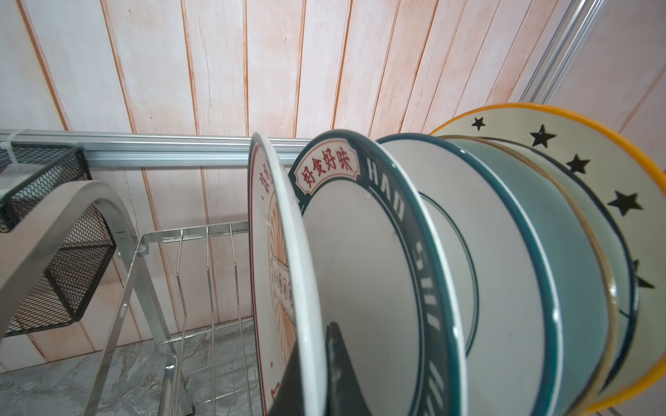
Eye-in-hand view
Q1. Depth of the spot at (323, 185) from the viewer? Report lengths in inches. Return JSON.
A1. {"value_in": 6.5}

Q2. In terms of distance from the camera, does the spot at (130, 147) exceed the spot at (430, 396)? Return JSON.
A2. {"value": true}

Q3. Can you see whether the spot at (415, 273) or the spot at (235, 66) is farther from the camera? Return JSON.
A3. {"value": "spot at (235, 66)"}

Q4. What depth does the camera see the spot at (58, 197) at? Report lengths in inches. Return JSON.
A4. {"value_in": 4.9}

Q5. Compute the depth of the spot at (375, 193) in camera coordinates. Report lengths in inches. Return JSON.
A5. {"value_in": 4.5}

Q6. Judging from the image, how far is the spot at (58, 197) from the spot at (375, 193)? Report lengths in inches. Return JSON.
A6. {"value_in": 6.6}

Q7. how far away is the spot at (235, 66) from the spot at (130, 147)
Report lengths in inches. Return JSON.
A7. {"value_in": 6.3}

